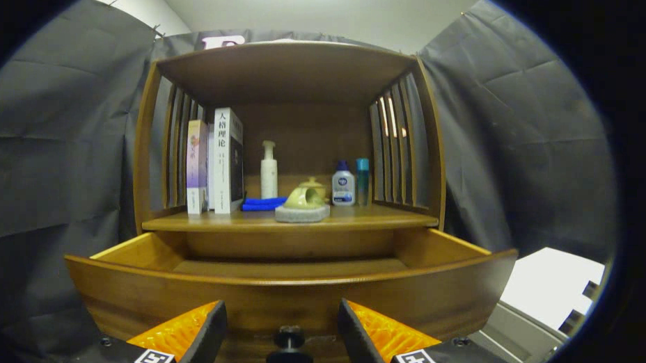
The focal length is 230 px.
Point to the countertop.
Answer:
(379, 218)

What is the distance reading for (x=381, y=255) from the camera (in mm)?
488

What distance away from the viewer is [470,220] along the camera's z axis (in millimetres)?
919

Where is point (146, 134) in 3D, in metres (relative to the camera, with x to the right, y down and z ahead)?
(-0.314, -0.116, 0.320)

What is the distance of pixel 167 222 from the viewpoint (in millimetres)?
320

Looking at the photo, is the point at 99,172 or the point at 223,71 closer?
the point at 223,71

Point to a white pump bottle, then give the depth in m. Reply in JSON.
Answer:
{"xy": [269, 171], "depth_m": 0.581}

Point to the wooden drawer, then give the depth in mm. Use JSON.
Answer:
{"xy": [289, 289], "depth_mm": 146}

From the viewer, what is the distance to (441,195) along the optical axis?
38.2cm

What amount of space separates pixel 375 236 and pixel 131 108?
1.20 metres

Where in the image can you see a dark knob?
(289,338)

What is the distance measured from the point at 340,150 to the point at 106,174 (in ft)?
2.91

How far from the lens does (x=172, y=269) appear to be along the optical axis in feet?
1.14

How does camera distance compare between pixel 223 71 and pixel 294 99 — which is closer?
pixel 223 71

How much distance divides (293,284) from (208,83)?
0.56m

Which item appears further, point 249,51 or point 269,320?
point 249,51

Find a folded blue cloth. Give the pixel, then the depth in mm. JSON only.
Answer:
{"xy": [262, 203], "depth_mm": 512}

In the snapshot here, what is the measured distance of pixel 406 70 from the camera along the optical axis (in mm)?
451

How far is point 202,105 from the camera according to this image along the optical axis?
0.60 meters

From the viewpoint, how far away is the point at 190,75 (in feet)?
1.33

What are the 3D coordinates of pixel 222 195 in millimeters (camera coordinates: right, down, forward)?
(-215, 31, 456)

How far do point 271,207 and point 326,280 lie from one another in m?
0.38
